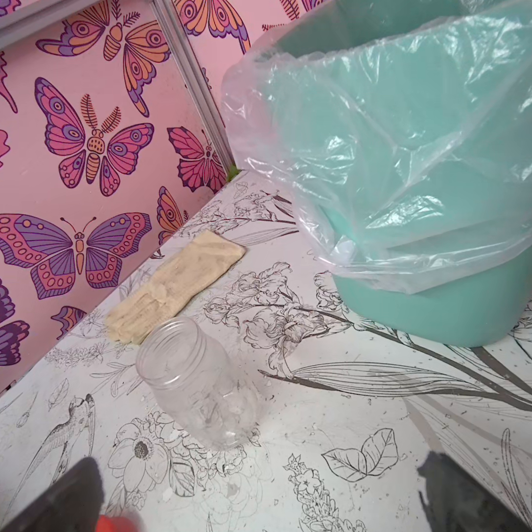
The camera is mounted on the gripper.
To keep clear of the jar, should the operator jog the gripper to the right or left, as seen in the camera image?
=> Right.
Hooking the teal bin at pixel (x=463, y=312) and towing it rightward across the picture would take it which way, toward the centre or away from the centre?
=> Away from the centre.
